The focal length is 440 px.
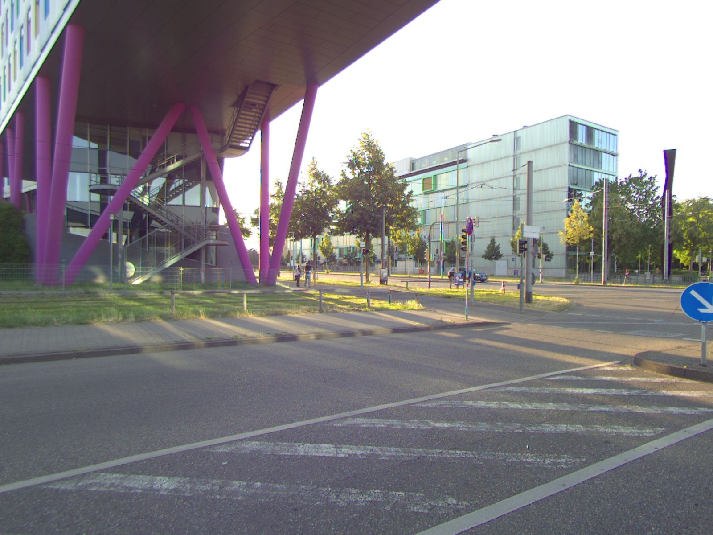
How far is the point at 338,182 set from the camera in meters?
40.5

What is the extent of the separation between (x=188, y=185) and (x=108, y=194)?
7.62 meters

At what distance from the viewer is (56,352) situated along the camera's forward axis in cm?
760

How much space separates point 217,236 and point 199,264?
6.81 meters

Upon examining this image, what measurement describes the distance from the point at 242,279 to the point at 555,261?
60.9 m

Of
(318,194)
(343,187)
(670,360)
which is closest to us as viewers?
(670,360)

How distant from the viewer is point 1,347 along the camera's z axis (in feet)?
25.1

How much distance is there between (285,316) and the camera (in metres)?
12.8

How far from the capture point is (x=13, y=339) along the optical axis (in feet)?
26.9

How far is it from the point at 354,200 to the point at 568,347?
30.3m

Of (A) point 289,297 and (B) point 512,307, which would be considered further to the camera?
(A) point 289,297

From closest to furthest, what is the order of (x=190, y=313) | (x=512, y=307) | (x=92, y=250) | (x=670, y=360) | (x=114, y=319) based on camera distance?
1. (x=670, y=360)
2. (x=114, y=319)
3. (x=190, y=313)
4. (x=512, y=307)
5. (x=92, y=250)

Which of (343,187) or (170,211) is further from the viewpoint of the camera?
(343,187)

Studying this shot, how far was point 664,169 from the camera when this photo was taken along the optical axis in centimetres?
6466

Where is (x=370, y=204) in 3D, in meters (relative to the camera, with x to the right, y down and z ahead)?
(1.13, -5.15, 37.77)

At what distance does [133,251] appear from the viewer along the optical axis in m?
33.3

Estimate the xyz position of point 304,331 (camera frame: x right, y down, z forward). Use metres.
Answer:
(-1.25, 1.46, 10.42)

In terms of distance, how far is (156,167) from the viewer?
29207 millimetres

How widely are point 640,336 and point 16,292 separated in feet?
75.7

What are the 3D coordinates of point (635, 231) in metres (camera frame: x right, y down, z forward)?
(38.14, -4.70, 61.40)

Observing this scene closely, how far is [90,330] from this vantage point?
9.48m

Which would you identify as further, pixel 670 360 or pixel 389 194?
pixel 389 194

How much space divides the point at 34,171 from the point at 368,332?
24614mm
